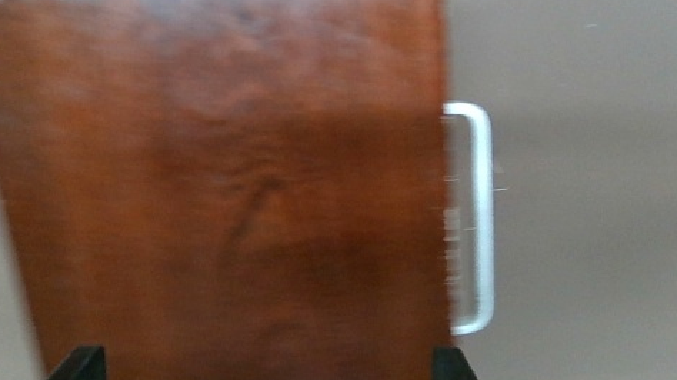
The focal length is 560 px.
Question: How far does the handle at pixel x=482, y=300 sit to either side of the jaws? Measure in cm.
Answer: right: 18.8 centimeters

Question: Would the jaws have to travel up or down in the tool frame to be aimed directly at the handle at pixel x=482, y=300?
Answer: down

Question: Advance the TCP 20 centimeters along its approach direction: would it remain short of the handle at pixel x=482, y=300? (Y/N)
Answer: Y

